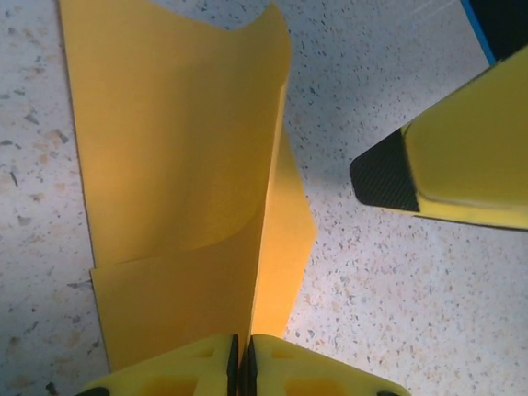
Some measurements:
Q1. Project the fingertip-to-yellow paper near [179, 96] vector onto the approach axis: how long is it? A rough figure will do.
A1. The yellow paper near [179, 96] is 7 centimetres ahead.

Q2. As seen by the hand camera, should the hand move up or down to line up on the yellow paper near [179, 96]?
A2. Looks like up.

